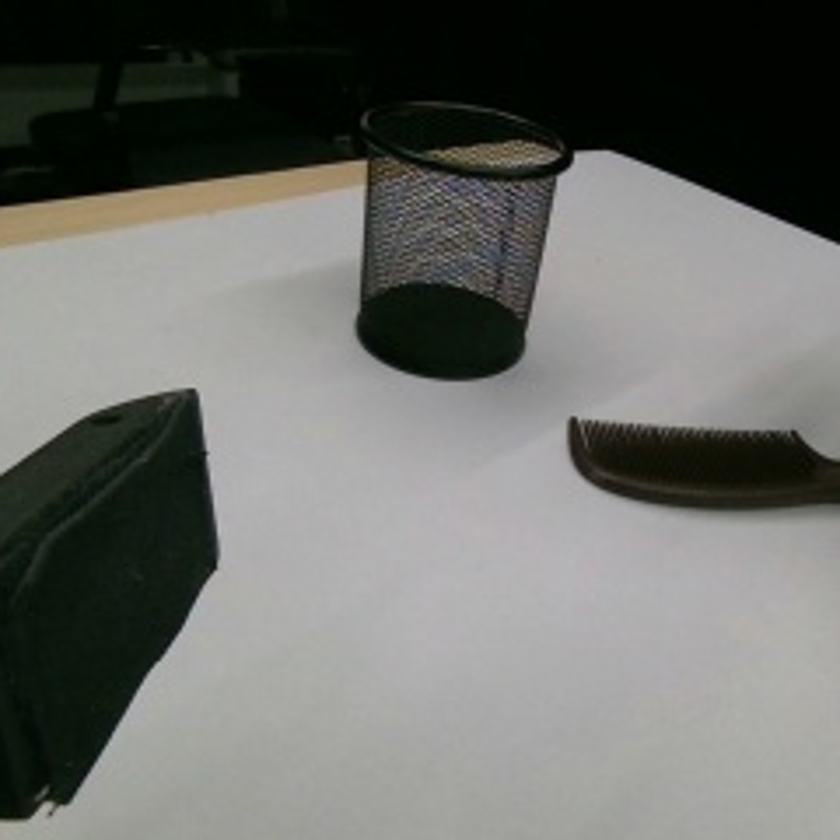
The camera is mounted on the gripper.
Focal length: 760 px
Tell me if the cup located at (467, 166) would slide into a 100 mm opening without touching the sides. Yes
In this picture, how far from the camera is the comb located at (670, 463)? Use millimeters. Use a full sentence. Measured from the camera, the comb located at (670, 463) is 316 mm away.
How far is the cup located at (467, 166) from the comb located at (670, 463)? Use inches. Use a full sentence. The actual distance between the cup located at (467, 166) and the comb located at (670, 463) is close to 5.7 in.
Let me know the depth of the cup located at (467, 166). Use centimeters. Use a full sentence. The distance between the lens and the cup located at (467, 166) is 28.8 cm.
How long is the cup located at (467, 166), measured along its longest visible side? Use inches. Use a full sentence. In real life, the cup located at (467, 166) is about 5.0 in long.
